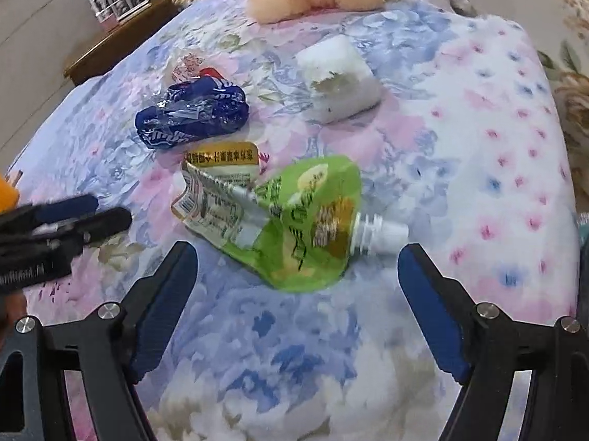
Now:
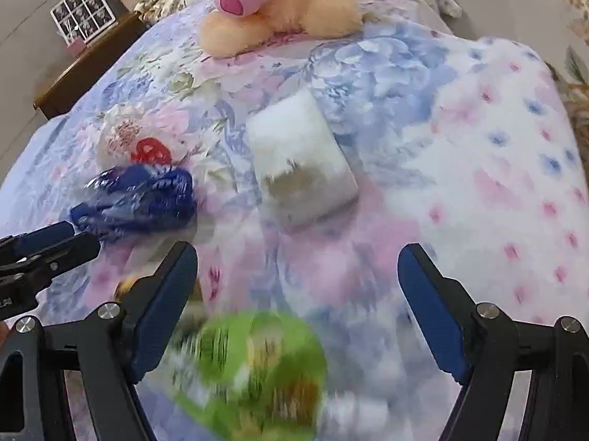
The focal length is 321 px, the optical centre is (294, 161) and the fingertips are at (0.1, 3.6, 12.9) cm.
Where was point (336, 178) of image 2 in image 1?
[367, 81]
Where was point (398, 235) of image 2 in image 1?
[409, 124]
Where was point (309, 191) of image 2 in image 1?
[346, 89]
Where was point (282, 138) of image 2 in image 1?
[325, 61]
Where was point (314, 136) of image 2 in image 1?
[350, 59]
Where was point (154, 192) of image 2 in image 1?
[216, 101]
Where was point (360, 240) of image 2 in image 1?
[381, 126]
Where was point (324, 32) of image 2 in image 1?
[354, 6]
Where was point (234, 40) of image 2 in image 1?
[279, 8]
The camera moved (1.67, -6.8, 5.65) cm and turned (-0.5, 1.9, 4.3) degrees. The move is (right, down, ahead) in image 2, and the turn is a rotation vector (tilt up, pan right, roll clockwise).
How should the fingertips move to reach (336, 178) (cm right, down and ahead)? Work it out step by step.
Same point in image 1: (367, 81)
Lens distortion: small
Corrected for the turn = (367, 81) rotated by (0.5, -1.9, -4.3) degrees = (350, 74)
Parallax in y = 74 - 178 = -104 px
Pixels from centre = 74 - 161 = -87 px
Depth = (focal length * move down - pixels from centre * move ahead) / parallax = (321 * (-6.8) - (-87) * 5.65) / (-104) = (-2182.8 - (-491.55)) / (-104) = -1691.25 / (-104) = 16.3 cm
Right of the camera = (x - centre x) * depth / focal length = (336 - 294) * 16.3 / 321 = 2.1 cm
Down from the camera = (y - centre y) * depth / focal length = (178 - 161) * 16.3 / 321 = 0.9 cm
Offset = (right, down, depth) - fingertips = (2.1, 0.9, 16.3) - (0.1, 3.6, 12.9) = (2.0, -2.7, 3.4) cm
Between the fingers? no
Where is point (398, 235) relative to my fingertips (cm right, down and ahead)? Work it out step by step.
Same point in image 1: (409, 124)
Lens distortion: small
Corrected for the turn = (409, 124) rotated by (0.5, -1.9, -4.3) degrees = (394, 114)
Parallax in y = 114 - 235 = -121 px
Pixels from centre = 114 - 161 = -47 px
Depth = (focal length * move down - pixels from centre * move ahead) / parallax = (321 * (-6.8) - (-47) * 5.65) / (-121) = (-2182.8 - (-265.55)) / (-121) = -1917.25 / (-121) = 15.8 cm
Right of the camera ~ 5.4 cm
Down from the camera ~ 3.9 cm
Offset = (right, down, depth) - fingertips = (5.4, 3.9, 15.8) - (0.1, 3.6, 12.9) = (5.3, 0.3, 2.9) cm
Between the fingers? no
